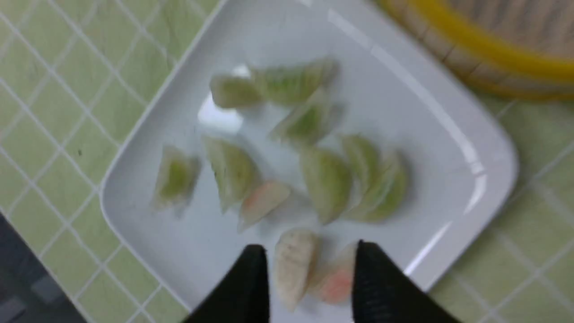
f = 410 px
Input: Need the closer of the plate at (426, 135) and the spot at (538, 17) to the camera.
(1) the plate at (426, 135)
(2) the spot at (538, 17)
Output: 2
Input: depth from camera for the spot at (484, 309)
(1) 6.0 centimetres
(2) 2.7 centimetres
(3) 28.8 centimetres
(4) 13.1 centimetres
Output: 3
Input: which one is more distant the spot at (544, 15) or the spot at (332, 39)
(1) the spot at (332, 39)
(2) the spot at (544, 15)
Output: 1
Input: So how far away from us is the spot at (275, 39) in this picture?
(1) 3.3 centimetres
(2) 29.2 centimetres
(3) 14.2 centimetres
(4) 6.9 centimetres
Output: 2
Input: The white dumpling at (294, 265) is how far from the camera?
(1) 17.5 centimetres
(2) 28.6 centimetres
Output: 2
